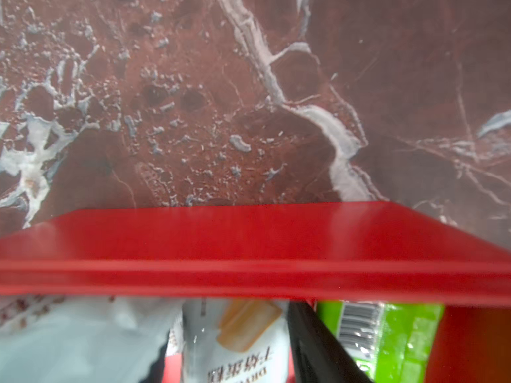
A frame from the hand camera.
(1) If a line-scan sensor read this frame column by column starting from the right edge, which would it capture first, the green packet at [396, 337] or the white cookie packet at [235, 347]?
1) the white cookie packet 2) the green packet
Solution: 2) the green packet
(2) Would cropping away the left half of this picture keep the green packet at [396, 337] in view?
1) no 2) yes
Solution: 2) yes
